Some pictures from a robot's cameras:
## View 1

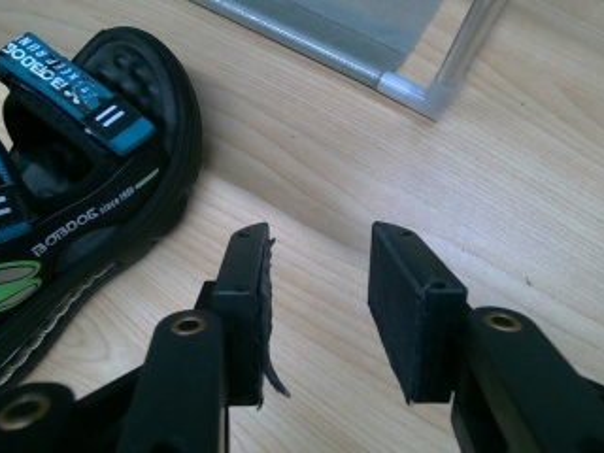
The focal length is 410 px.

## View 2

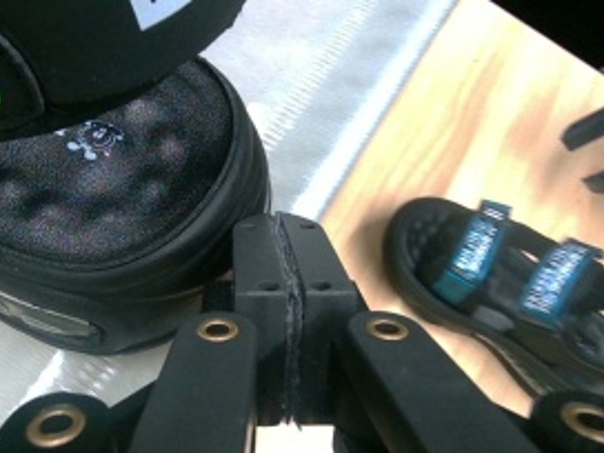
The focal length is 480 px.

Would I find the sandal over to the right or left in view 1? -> left
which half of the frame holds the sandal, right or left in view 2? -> right
